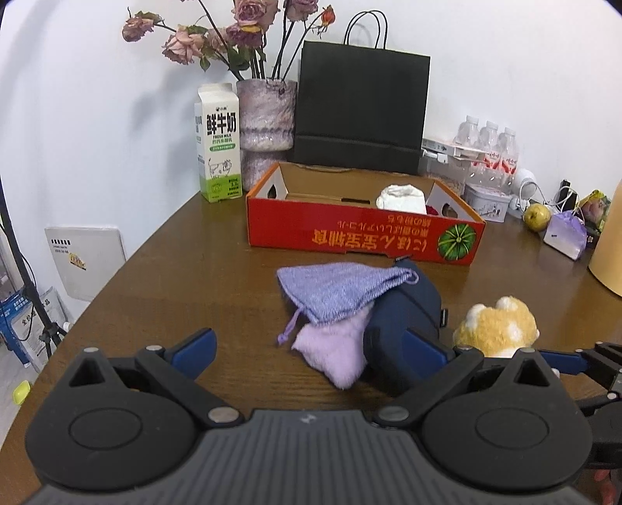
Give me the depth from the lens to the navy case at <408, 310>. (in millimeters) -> The camera sees the navy case at <408, 310> at a depth of 215 millimeters.
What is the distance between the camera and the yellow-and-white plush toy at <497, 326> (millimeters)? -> The distance from the camera to the yellow-and-white plush toy at <497, 326> is 189 millimeters.
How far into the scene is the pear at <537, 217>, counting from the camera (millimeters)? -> The pear at <537, 217> appears at a camera distance of 518 millimeters.
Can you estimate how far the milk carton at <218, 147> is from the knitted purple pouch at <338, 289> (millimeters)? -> The distance separating the knitted purple pouch at <338, 289> and the milk carton at <218, 147> is roughly 401 millimeters.
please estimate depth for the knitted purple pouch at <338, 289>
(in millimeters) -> The knitted purple pouch at <338, 289> is at a depth of 237 millimeters.
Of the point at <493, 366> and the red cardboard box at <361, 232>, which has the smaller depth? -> From the camera's viewpoint, the closer of the point at <493, 366> and the red cardboard box at <361, 232> is the point at <493, 366>.
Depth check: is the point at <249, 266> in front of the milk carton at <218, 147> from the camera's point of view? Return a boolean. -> true
